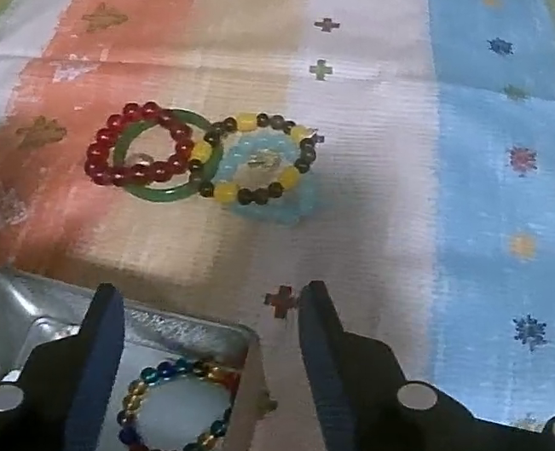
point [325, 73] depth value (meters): 0.361
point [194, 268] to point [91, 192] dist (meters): 0.088
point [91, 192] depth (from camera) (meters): 0.320
